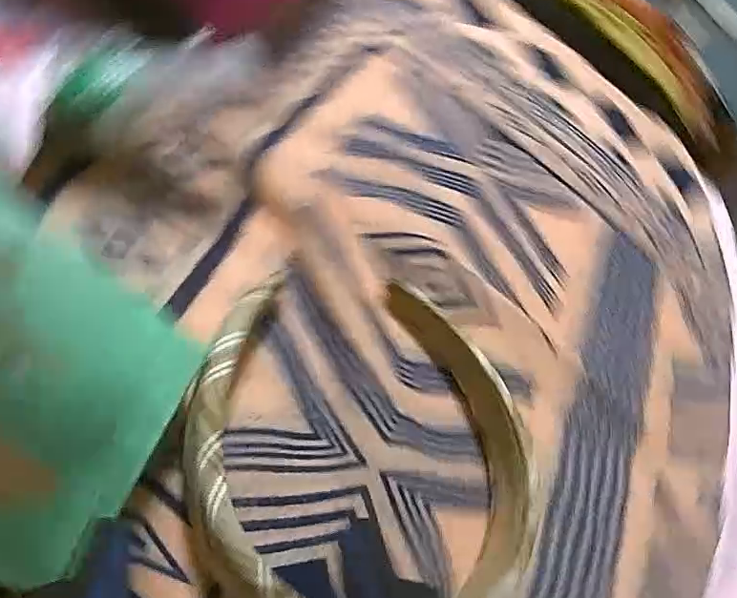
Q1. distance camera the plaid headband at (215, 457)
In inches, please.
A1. 7.6

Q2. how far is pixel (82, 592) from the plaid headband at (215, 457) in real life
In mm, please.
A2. 117

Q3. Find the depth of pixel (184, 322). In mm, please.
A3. 220

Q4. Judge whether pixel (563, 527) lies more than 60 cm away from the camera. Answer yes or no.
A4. No

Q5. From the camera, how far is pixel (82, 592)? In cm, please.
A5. 7.7

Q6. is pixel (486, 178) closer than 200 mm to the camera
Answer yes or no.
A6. No

